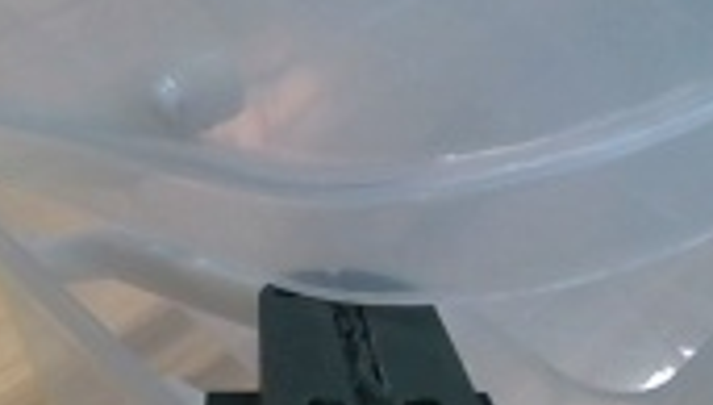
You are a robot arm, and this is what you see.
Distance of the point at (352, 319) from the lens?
4.2 in
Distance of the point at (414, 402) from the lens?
3.3 in
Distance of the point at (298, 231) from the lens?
4.2 in
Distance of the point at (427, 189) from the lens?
3.9 in
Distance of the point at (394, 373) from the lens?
3.4 in
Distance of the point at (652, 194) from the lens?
4.4 in
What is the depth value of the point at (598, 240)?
4.3 in
